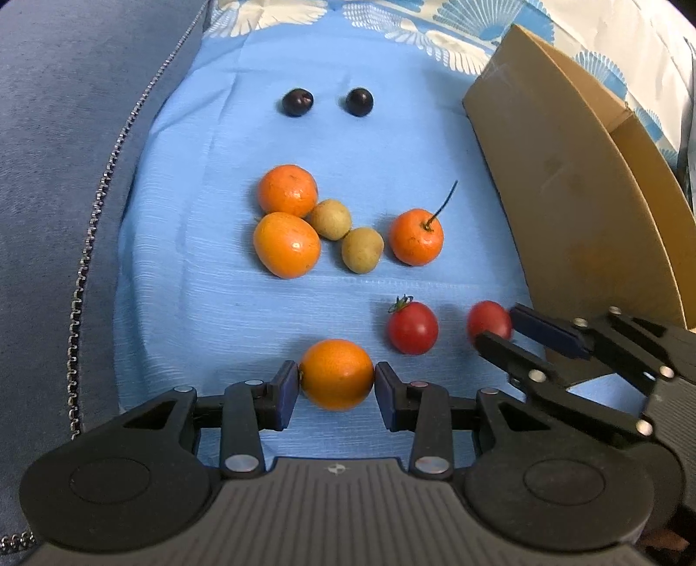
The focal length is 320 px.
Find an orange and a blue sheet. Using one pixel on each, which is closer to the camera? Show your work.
Orange: pixel (337, 372), depth ≈ 13.8 cm
Blue sheet: pixel (204, 319), depth ≈ 17.2 cm
Depths: 13.8 < 17.2
Answer: orange
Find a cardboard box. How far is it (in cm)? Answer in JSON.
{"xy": [603, 224], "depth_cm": 17.1}
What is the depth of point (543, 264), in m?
0.23
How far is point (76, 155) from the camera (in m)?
0.12
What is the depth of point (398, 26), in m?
0.38
